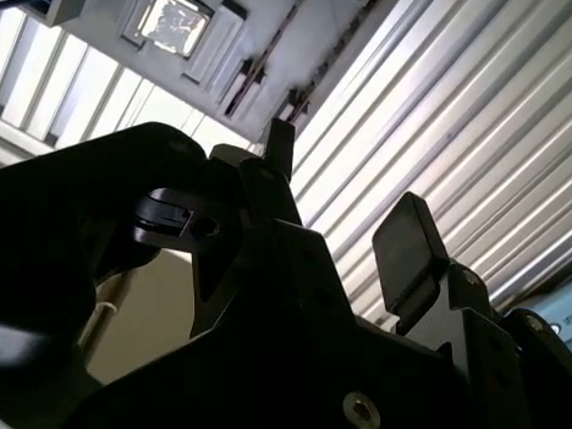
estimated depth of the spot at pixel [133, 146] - 10.1 cm
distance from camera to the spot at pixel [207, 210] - 10.0 cm
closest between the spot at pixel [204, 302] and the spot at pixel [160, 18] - The spot at pixel [204, 302]
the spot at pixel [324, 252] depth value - 9.0 cm
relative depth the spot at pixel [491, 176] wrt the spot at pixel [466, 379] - 27.9 cm
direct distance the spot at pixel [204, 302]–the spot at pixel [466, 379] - 5.2 cm
